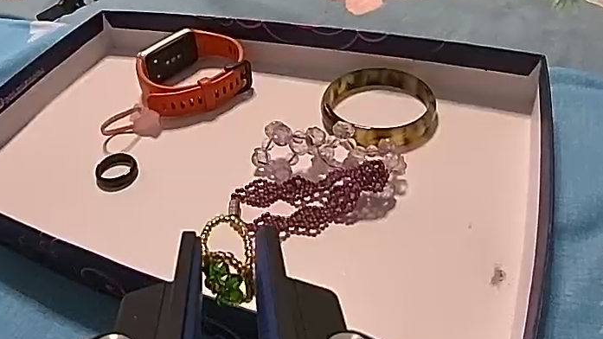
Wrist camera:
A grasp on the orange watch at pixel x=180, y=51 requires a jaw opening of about 6.9 cm.
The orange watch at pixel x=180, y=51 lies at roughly 33.5 cm from the camera.
